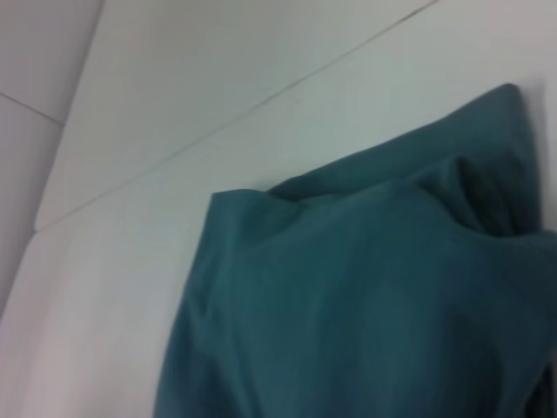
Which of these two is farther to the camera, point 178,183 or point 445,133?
point 178,183

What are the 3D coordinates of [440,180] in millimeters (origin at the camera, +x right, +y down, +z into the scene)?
(76, -15, 255)

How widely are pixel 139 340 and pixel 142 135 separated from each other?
0.28 meters

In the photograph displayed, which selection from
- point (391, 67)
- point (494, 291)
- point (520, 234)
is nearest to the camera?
point (494, 291)

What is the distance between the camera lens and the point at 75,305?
0.60 meters

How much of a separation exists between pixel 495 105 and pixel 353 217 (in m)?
0.10

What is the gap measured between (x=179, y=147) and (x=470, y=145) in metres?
0.34

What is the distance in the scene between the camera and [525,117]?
261 mm

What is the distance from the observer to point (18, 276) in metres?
0.80

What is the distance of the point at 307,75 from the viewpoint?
0.42 metres

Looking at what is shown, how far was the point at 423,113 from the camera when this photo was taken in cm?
31.6

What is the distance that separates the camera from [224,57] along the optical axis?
0.55m

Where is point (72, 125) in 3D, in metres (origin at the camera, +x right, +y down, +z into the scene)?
(-0.353, -0.144, 0.891)

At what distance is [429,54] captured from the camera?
1.086 feet

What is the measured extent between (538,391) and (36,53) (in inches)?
38.45

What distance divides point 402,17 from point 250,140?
0.518ft

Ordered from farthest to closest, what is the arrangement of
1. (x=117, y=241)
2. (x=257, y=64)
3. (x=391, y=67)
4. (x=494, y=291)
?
(x=117, y=241) > (x=257, y=64) > (x=391, y=67) > (x=494, y=291)

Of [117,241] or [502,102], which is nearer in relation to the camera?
[502,102]

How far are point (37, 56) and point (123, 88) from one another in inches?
11.39

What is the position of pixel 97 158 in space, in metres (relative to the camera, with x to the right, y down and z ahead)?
(-0.257, -0.074, 0.734)

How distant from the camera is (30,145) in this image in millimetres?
914

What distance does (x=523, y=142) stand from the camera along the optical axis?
9.99 inches
